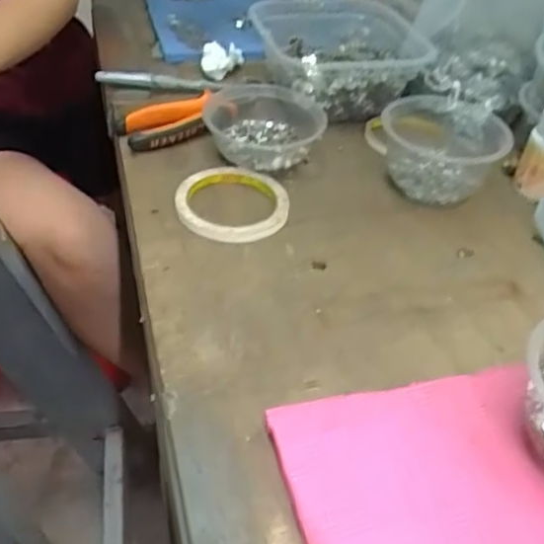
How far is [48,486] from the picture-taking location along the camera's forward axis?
3.572 feet

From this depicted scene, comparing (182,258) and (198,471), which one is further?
(182,258)

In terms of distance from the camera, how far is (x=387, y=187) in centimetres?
59.5

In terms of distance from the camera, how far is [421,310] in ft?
1.55

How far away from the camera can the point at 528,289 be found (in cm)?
49.9

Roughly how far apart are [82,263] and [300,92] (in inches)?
11.86

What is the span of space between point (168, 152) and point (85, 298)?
23.9cm

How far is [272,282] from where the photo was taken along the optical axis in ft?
1.57

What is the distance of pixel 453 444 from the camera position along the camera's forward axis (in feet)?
1.24

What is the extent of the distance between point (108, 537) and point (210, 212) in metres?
0.58

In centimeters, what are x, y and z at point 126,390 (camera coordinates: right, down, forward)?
(-27.8, 22.7, 120.5)

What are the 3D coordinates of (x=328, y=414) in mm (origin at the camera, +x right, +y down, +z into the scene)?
(35, 88, 387)

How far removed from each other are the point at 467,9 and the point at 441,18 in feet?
0.13

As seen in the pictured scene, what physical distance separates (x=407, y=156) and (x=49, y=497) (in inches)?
33.78

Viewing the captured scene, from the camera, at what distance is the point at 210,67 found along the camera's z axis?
2.401 ft

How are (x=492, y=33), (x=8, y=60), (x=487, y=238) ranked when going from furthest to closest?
(x=492, y=33)
(x=8, y=60)
(x=487, y=238)

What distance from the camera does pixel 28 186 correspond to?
73.8 centimetres

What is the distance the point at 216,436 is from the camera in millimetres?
378

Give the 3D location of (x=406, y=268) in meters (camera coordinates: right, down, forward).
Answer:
(0.109, -0.003, 0.505)

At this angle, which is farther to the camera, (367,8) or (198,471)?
(367,8)

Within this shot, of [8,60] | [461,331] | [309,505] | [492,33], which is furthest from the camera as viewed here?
[492,33]

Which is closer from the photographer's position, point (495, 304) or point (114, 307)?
point (495, 304)

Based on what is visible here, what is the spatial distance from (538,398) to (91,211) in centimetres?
53.3
